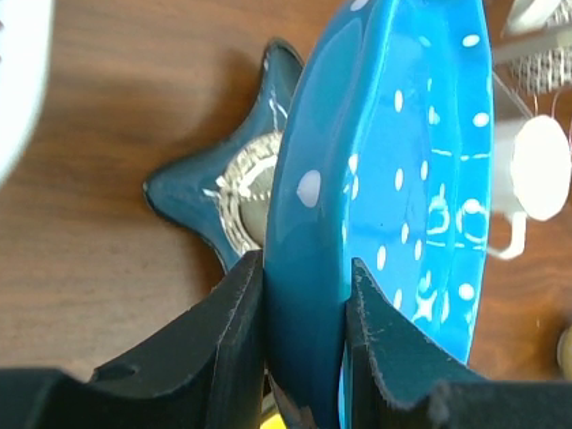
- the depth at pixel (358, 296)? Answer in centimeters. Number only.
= 11.0
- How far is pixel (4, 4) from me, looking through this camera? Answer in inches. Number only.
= 7.5
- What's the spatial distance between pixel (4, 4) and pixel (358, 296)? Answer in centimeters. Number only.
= 16.7
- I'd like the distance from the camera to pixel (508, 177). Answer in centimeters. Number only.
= 40.1
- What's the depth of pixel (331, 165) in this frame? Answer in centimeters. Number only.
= 11.6
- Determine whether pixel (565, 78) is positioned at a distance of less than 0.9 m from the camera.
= Yes
